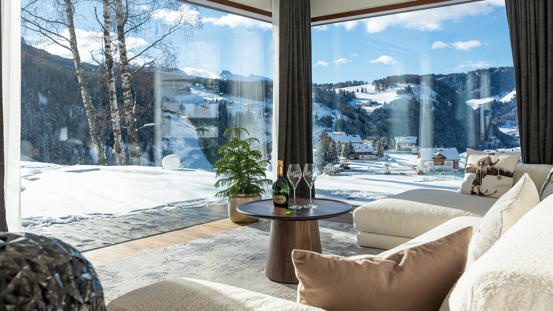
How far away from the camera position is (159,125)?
4465 mm

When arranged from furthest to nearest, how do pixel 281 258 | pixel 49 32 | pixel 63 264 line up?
pixel 49 32 > pixel 281 258 > pixel 63 264

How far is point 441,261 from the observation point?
1.01 meters

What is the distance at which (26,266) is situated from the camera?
1.80 feet

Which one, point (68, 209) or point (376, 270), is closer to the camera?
point (376, 270)

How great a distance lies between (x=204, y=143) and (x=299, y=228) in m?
2.50

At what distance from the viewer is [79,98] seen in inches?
150

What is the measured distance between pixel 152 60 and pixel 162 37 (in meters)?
0.27

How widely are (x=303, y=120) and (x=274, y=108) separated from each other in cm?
43

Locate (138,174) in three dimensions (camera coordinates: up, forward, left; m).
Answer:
(-0.19, 4.23, 1.40)

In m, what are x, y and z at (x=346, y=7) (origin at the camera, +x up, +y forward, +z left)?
(1.96, 5.50, -0.92)

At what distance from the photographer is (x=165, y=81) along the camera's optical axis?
4488mm

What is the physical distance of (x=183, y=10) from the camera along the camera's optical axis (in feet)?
15.0

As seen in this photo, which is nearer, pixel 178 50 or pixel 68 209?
pixel 68 209

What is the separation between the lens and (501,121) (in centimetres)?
476

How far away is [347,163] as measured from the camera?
5723 millimetres

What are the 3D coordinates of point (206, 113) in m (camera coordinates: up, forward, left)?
(0.51, 4.98, 0.84)

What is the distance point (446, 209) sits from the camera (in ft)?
10.4

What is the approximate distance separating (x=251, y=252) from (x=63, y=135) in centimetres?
197

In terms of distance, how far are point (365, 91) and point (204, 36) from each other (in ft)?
7.30

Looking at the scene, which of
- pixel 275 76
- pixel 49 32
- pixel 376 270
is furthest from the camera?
pixel 275 76

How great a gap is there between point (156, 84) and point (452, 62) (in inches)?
136

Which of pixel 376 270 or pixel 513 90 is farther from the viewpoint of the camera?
pixel 513 90
